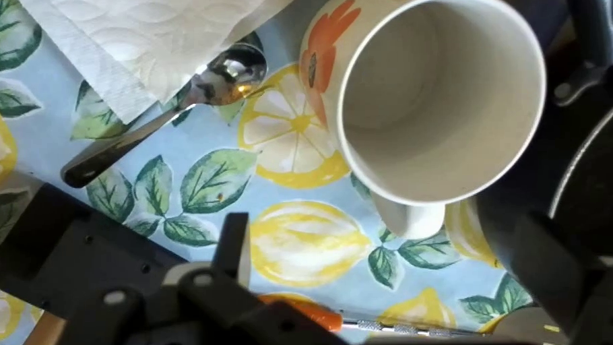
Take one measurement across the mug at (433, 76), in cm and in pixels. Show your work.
True size ≈ 7.8 cm
Edge pixels: (336, 141), (522, 18)
Size in the image = sqrt((522 - 336)^2 + (141 - 18)^2) = 223 px
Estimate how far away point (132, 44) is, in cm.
24.9
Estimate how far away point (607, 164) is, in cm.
31.6
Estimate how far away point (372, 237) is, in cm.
31.9
